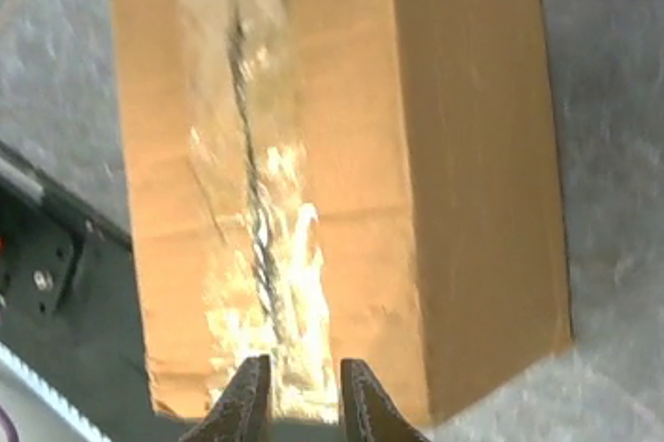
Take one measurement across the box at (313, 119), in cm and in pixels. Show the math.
True span ≈ 17.1 cm
Opposite edges: (122, 139), (549, 96)
Span in pixels = sqrt((549 - 122)^2 + (139 - 96)^2) = 429 px
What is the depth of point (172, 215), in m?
0.251
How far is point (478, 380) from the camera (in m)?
0.234
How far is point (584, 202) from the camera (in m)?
0.311
